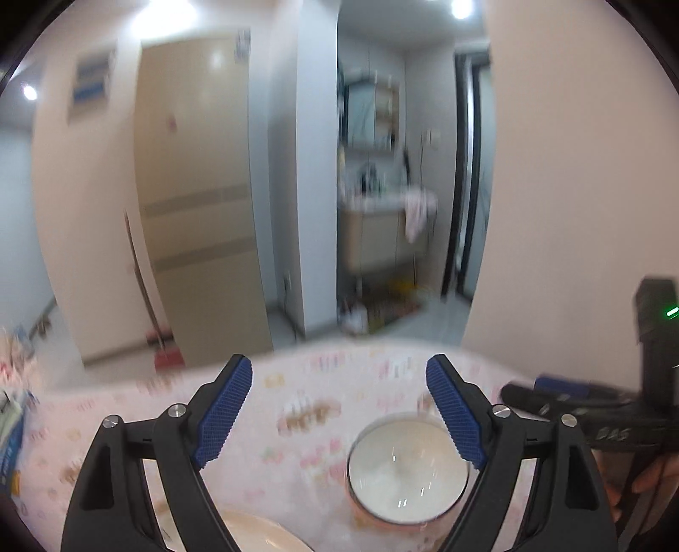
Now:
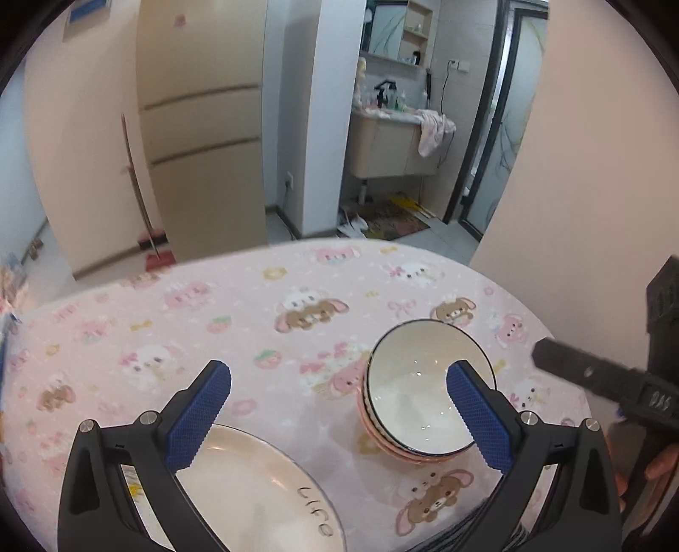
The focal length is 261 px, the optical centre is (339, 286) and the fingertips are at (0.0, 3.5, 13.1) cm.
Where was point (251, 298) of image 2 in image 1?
[255, 403]
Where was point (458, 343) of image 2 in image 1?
[438, 436]
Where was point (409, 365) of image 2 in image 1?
[394, 455]
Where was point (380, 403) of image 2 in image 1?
[366, 488]
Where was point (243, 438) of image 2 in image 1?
[252, 519]
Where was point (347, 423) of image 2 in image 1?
[345, 505]
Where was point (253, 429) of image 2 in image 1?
[262, 512]
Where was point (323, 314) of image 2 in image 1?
[318, 414]
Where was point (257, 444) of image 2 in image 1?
[263, 523]
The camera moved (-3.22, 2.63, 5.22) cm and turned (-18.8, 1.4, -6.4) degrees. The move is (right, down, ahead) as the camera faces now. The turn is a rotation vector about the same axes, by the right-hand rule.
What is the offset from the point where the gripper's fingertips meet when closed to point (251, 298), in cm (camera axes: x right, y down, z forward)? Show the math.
Same point in image 1: (255, 403)
Lens distortion: too large to triangulate
Estimated depth ≈ 33.9 cm
Right of the camera ≈ -11.8 cm
Down from the camera ≈ 1.6 cm
From the fingertips = (right, down, depth) - fingertips = (-11.8, 1.6, 33.9) - (0.0, 3.5, 13.1) = (-11.8, -1.9, 20.8) cm
Would closing now pinch that exact spot? no
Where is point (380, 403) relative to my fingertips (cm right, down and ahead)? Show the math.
Same point in image 1: (366, 488)
Lens distortion: too large to triangulate
Estimated depth ≈ 18.7 cm
Right of the camera ≈ 3.2 cm
Down from the camera ≈ 9.1 cm
From the fingertips = (right, down, depth) - fingertips = (3.2, 9.1, 18.7) - (0.0, 3.5, 13.1) = (3.2, 5.6, 5.6) cm
Would closing now pinch that exact spot? no
